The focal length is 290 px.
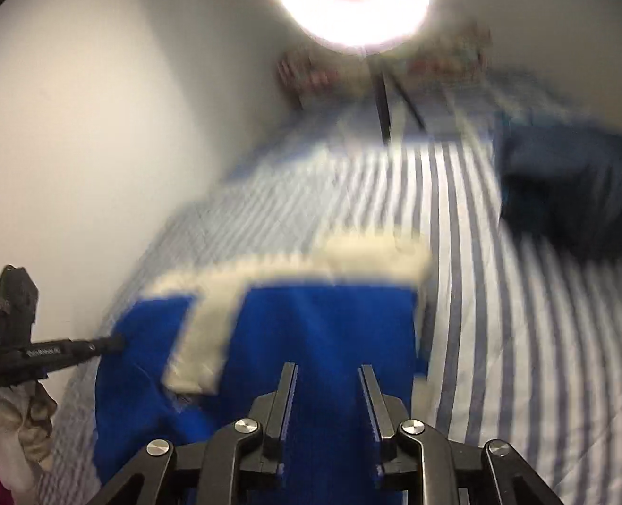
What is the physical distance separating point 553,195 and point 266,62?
1.048 meters

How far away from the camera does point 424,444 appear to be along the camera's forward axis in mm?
61

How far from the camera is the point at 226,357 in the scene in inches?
7.56

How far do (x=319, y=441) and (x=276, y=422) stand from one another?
0.072m

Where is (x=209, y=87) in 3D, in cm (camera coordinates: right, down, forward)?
(-28.7, -48.3, 70.5)

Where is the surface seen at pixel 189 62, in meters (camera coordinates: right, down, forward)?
(-0.338, -0.546, 0.639)

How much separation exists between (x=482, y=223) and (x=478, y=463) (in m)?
0.262

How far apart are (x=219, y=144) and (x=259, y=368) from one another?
2.348 ft

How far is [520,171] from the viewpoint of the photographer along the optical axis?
0.678 ft

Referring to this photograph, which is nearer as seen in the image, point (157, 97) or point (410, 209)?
point (410, 209)

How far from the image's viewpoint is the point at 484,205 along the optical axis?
28.4 centimetres

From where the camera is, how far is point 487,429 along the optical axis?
0.429 ft

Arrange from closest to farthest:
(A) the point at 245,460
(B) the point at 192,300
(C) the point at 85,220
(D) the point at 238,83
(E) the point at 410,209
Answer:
1. (A) the point at 245,460
2. (B) the point at 192,300
3. (E) the point at 410,209
4. (C) the point at 85,220
5. (D) the point at 238,83

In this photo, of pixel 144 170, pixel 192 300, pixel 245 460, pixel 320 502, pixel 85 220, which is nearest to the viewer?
pixel 245 460

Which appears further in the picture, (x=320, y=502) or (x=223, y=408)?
(x=223, y=408)

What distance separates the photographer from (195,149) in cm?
67.5

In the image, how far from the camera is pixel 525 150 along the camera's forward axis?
231mm

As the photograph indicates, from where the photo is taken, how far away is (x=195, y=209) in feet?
1.827

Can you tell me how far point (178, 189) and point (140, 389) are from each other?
1.763 feet

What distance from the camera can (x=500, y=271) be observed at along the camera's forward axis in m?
0.213

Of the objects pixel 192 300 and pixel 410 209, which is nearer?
pixel 192 300

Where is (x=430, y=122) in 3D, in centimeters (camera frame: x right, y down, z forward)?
(24.5, -28.2, 53.5)

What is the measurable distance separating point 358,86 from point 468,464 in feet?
3.446
